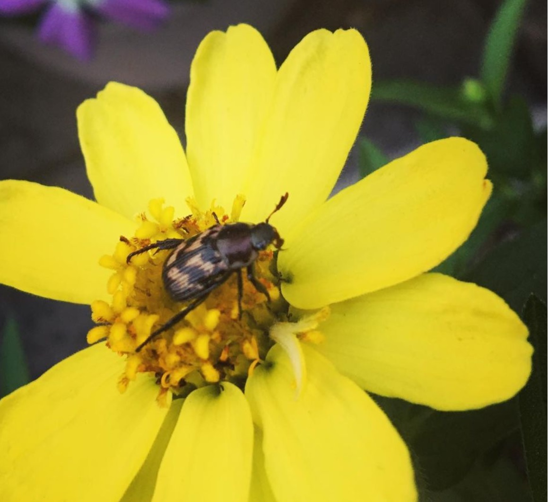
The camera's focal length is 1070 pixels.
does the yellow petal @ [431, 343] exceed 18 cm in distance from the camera No.
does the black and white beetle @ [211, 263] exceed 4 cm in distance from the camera Yes.
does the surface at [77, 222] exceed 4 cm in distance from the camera Yes.
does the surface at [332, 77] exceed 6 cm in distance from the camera Yes.
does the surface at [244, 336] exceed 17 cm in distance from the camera No.
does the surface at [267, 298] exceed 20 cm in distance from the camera No.
